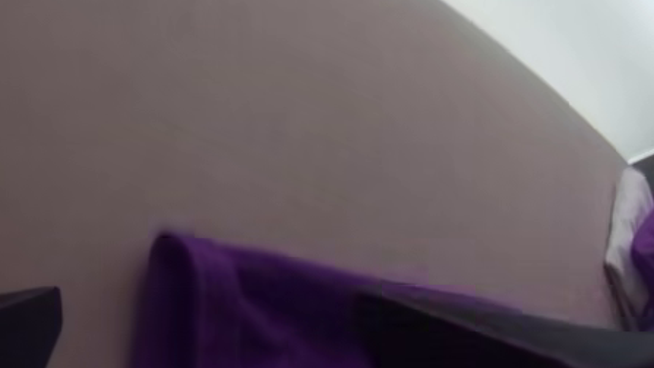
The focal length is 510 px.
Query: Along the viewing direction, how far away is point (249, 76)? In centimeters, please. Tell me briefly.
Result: The camera is 25.2 cm from point (249, 76).
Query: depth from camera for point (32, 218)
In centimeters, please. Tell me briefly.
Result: Depth: 15.9 cm.
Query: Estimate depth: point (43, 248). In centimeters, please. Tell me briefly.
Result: 15.9 cm.
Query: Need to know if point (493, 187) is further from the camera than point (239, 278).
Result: Yes
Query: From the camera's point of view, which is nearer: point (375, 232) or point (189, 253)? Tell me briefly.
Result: Point (189, 253) sits closer.
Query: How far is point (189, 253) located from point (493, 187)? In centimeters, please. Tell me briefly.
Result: Estimated: 27.9 cm.
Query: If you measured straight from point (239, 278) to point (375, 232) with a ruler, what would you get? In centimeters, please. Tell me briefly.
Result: They're about 10.2 cm apart.
